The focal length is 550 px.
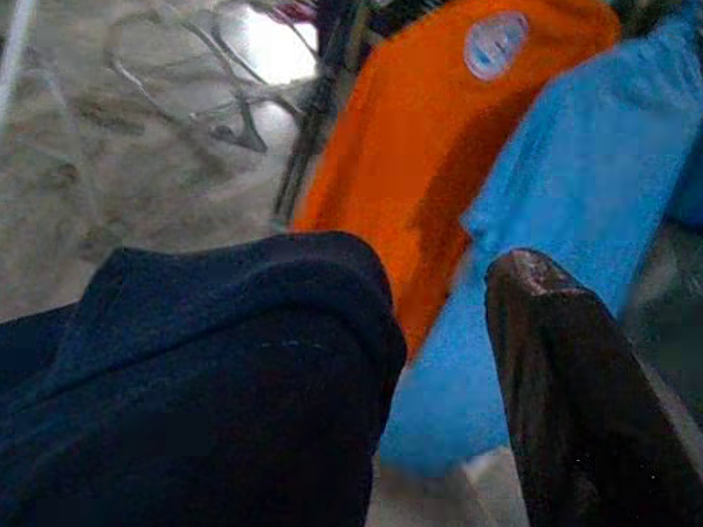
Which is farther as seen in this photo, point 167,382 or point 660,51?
point 660,51

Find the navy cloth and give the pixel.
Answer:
[192,385]

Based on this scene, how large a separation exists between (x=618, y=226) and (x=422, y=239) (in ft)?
0.81

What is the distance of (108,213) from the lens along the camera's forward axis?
4.036 ft

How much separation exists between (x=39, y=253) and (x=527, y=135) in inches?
39.25

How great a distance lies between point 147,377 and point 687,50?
2.037 ft

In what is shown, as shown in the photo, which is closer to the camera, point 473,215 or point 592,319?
point 592,319

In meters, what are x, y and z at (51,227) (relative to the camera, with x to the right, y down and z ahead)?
(-0.620, -0.074, 1.156)

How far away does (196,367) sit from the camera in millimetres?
78

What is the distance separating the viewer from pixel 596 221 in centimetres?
55.6

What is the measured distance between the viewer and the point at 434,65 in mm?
566

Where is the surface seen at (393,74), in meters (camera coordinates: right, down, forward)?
(0.043, -0.192, 0.546)

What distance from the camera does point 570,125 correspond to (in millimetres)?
474

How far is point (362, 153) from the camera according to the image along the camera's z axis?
0.59m

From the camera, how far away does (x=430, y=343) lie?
645 mm

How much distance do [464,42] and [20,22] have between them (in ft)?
2.16

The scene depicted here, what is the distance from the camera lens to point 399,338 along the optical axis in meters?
0.12

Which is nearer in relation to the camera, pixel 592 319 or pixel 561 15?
pixel 592 319
